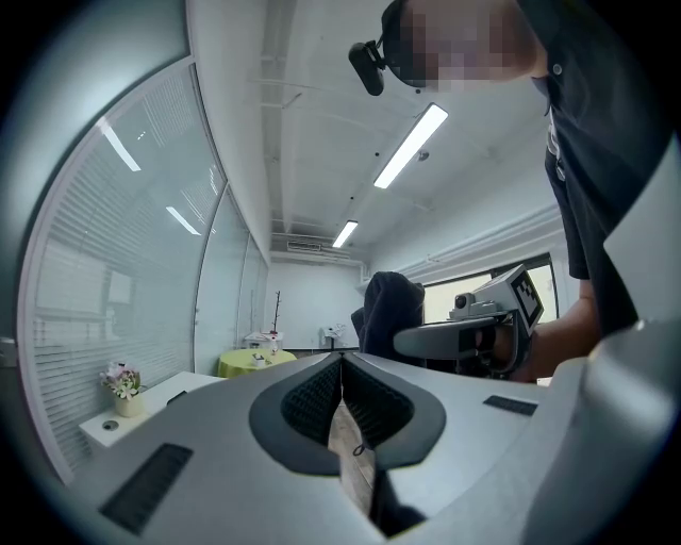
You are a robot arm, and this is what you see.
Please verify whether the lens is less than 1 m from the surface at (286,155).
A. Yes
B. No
B

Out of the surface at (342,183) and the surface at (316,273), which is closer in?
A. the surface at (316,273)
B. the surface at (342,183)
B

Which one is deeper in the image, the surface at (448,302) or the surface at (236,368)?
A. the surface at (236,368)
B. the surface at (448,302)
B

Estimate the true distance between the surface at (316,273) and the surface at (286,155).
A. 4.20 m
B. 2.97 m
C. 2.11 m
B

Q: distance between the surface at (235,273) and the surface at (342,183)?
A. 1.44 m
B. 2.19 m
B

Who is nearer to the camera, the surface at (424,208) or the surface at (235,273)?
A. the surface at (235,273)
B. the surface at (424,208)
A

